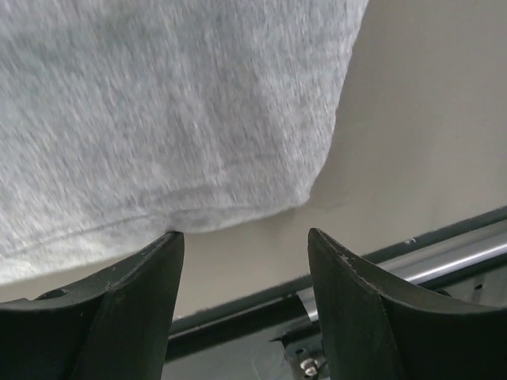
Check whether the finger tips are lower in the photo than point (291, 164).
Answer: Yes.
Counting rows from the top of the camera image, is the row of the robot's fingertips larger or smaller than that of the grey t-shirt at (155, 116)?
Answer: The row number is larger for the robot's fingertips.
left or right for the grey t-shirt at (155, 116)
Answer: Left!
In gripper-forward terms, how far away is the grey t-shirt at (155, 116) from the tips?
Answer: About 1.8 cm, forward only.
